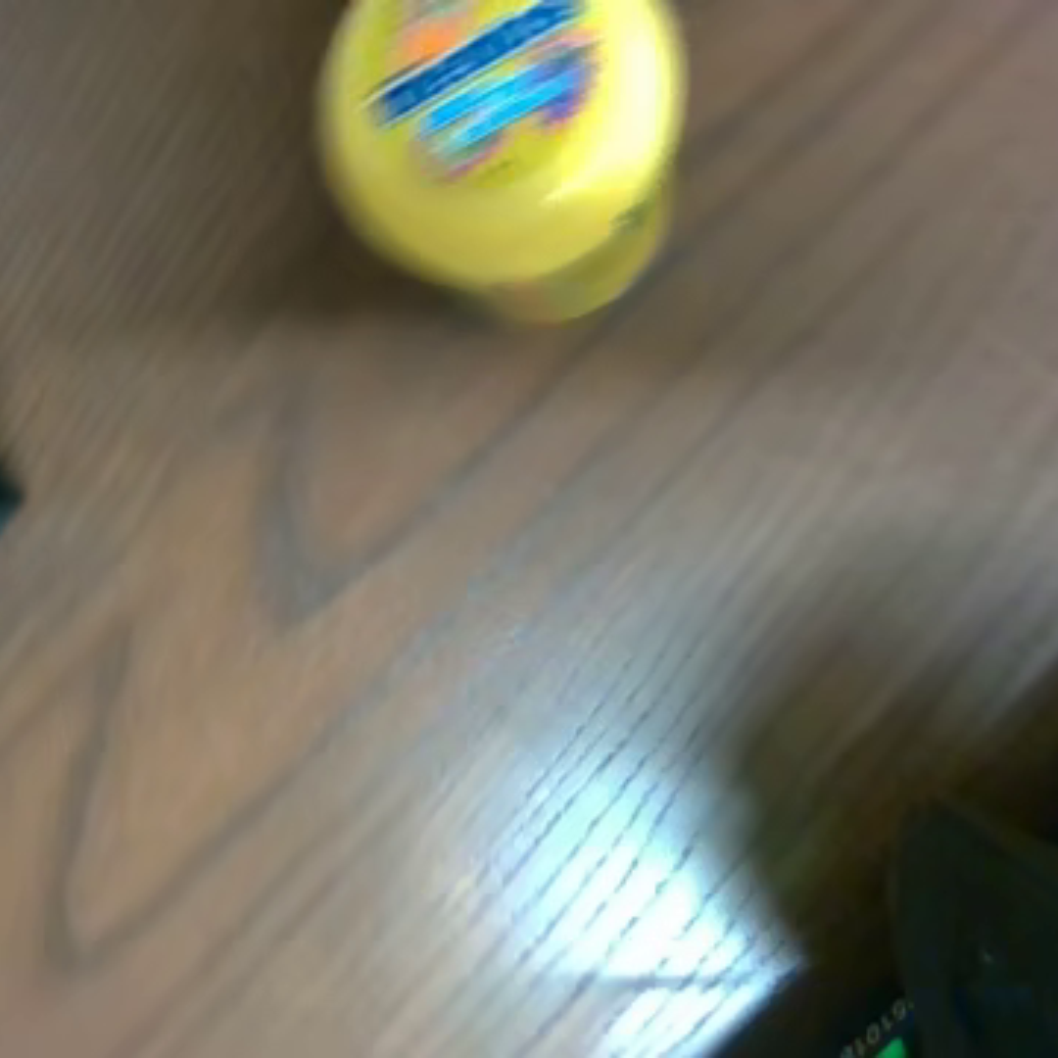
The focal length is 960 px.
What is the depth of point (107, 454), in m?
0.272
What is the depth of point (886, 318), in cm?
21.9
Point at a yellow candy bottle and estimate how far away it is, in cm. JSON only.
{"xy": [501, 101], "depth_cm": 14.4}
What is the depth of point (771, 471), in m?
0.228
